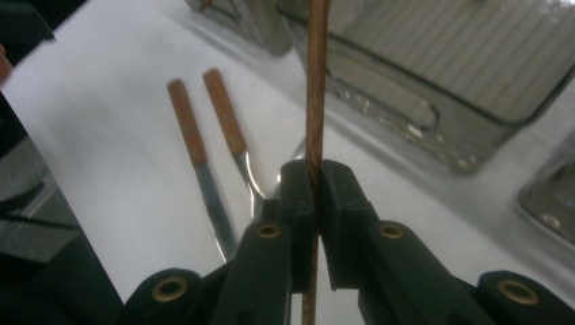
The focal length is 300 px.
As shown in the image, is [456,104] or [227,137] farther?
[227,137]

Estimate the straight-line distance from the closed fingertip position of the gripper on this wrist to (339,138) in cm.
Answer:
12.0

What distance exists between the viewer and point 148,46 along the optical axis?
328 millimetres

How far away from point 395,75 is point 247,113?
141 millimetres

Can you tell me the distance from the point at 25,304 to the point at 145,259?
0.585ft

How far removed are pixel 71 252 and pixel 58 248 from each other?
995 mm

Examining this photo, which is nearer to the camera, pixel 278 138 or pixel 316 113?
pixel 316 113

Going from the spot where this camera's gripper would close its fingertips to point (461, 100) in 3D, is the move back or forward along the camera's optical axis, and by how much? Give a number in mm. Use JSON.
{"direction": "forward", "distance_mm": 19}

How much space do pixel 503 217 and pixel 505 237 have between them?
0.01m

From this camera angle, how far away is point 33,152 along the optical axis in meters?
1.27

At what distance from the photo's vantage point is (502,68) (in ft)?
0.68

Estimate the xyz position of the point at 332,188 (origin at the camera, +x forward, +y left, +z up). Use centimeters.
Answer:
(7.8, -1.2, -0.7)

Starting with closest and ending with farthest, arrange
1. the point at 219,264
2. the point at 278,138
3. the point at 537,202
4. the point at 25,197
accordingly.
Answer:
the point at 537,202 → the point at 219,264 → the point at 278,138 → the point at 25,197

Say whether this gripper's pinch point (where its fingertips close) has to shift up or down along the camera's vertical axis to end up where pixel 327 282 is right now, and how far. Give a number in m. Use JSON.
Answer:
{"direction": "down", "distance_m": 0.072}

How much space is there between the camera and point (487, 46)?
21.4cm

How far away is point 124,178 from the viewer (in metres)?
0.27

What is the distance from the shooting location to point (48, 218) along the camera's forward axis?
1.16 m

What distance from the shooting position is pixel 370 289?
0.07m

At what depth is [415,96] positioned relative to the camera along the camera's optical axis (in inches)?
6.11

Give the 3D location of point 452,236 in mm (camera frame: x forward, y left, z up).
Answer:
(182, -102, -46)

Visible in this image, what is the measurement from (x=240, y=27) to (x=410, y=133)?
17.8cm

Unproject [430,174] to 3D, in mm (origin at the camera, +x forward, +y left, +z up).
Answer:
(198, -96, -8)

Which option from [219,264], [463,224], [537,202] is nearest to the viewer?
[537,202]

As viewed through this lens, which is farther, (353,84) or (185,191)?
(185,191)

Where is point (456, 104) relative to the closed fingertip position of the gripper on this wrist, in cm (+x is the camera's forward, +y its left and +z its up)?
(2.2, -6.9, 3.3)

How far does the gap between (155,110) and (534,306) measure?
0.31 metres

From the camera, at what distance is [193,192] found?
0.809 ft
